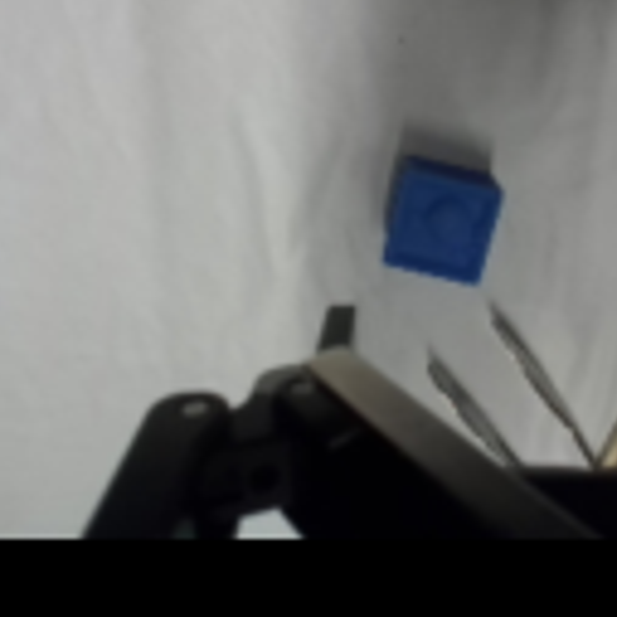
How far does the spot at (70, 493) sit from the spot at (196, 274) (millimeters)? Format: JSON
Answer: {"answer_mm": 201}
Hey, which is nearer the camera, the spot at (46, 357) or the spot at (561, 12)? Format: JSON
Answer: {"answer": "spot at (561, 12)"}
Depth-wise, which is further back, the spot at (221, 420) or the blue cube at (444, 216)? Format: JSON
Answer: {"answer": "blue cube at (444, 216)"}
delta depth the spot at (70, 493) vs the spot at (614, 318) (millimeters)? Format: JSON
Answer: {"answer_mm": 116}
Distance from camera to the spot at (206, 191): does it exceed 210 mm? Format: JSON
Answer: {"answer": true}
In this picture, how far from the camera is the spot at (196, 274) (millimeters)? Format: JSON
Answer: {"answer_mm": 396}
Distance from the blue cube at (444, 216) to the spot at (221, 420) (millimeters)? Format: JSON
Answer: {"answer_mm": 230}
